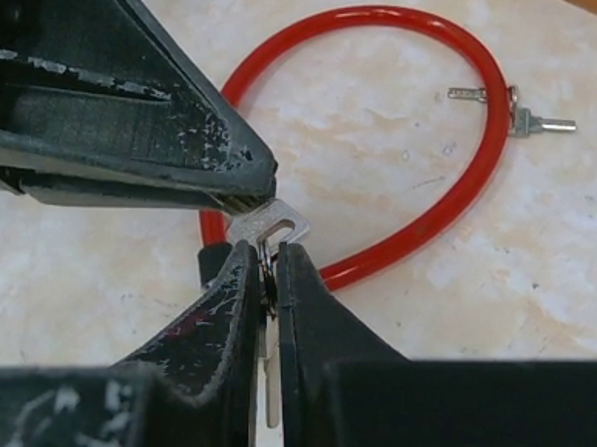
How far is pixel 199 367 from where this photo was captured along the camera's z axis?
0.253ft

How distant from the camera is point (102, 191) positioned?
175mm

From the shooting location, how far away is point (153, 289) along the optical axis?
32.9 centimetres

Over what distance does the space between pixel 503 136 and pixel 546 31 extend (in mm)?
98

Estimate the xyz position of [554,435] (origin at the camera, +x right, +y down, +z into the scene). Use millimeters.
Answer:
(14, 11, 33)

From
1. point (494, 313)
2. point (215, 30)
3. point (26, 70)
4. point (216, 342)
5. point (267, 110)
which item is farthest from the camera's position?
point (215, 30)

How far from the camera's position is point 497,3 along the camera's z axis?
1.291 feet

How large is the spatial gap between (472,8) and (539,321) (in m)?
0.21

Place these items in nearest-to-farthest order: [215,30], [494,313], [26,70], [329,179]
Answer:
[26,70]
[494,313]
[329,179]
[215,30]

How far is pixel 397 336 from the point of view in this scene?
0.30 meters

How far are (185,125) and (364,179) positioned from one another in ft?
0.65

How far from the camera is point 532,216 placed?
0.32 meters

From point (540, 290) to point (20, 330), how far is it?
27.1cm

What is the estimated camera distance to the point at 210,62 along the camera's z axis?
15.74 inches

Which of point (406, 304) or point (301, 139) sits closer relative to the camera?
point (406, 304)

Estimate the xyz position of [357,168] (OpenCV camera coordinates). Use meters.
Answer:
(0.034, -0.032, 0.348)

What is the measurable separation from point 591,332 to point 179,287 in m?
0.21

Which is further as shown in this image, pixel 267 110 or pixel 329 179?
pixel 267 110

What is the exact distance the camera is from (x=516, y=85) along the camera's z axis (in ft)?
1.19

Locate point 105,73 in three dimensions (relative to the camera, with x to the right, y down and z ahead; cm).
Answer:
(-5.2, -4.1, 16.0)

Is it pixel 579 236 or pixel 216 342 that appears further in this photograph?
pixel 579 236

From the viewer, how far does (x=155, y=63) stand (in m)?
0.16
